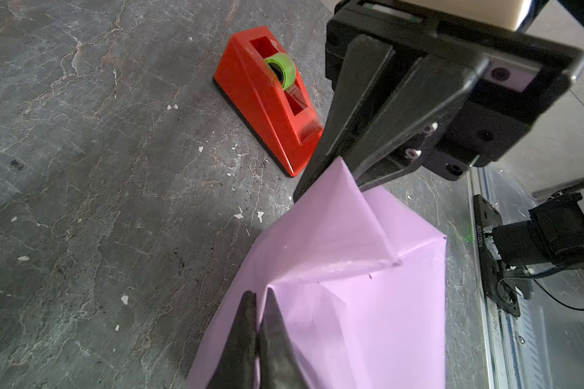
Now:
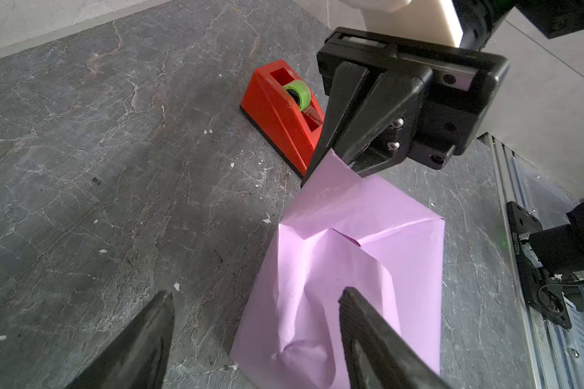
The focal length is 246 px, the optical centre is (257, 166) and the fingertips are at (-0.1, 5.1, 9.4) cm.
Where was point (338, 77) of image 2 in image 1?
[351, 56]
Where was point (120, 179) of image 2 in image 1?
[52, 163]
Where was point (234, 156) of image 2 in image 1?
[204, 139]
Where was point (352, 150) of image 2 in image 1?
[371, 159]
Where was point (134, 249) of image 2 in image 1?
[68, 254]
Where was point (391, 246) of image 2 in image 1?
[396, 274]
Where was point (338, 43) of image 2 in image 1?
[356, 11]
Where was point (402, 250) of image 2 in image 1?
[408, 277]
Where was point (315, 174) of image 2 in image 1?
[315, 186]
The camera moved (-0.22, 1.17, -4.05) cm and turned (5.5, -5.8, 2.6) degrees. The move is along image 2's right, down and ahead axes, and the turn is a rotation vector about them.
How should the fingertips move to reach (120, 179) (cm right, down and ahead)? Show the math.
In image 1: (52, 163)
Lens distortion: small
Corrected for the turn = (52, 163) rotated by (-5.5, 5.8, -2.6) degrees = (91, 194)
Shift in x = 91 − 120 = -29 px
Pixels from centre = 91 − 257 = -166 px
Depth = (focal length × move right − pixels from centre × move ahead) / shift = (246 × (-0.22) − (-166) × (-4.05)) / (-29) = (-54.12 − 672.3) / (-29) = -726.42 / (-29) = 25.0 cm
Right of the camera = (x − centre x) × depth / focal length = (120 − 257) × 25.0 / 246 = -13.9 cm
Down from the camera = (y − centre y) × depth / focal length = (179 − 166) × 25.0 / 246 = 1.3 cm
From the fingertips = (right, down, depth) − fingertips = (-13.9, 1.3, 25.0) − (-0.1, 5.1, 9.4) = (-13.8, -3.8, 15.6) cm
Between the fingers? no
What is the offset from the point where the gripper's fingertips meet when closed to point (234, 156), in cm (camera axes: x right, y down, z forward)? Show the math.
In image 1: (204, 139)
Lens distortion: small
Corrected for the turn = (204, 139) rotated by (-5.5, 5.8, -2.6) degrees = (229, 165)
Shift in y = 165 − 156 = 9 px, too small to triangulate
Depth by eye ≈ 31.0 cm
Right of the camera = (x − centre x) × depth / focal length = (234 − 257) × 31.0 / 246 = -2.9 cm
Down from the camera = (y − centre y) × depth / focal length = (156 − 166) × 31.0 / 246 = -1.3 cm
From the fingertips = (right, down, depth) − fingertips = (-2.9, -1.3, 31.0) − (-0.1, 5.1, 9.4) = (-2.8, -6.4, 21.6) cm
Between the fingers? no
